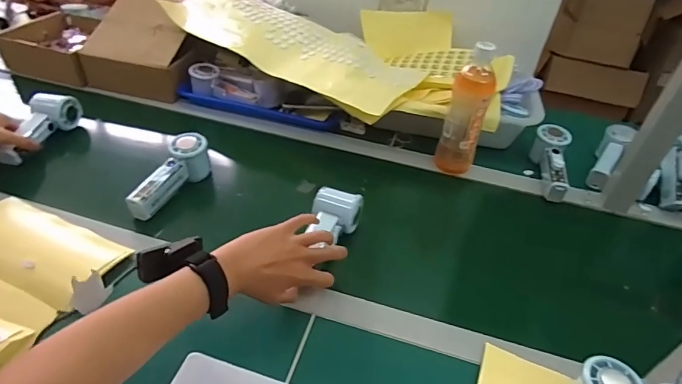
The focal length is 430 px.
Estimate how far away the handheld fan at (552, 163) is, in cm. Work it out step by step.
Edges: (551, 124), (547, 201)
True size ≈ 13.5 cm
Size in pixels = √((551 − 547)² + (201 − 124)²) = 77 px
Depth = focal length × true size ÷ size in pixels = 430 × 13.5 ÷ 77 = 75.4 cm
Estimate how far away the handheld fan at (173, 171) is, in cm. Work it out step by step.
Edges: (126, 203), (207, 144)
True size ≈ 15.3 cm
Size in pixels = √((207 − 126)² + (203 − 144)²) = 100 px
Depth = focal length × true size ÷ size in pixels = 430 × 15.3 ÷ 100 = 65.8 cm
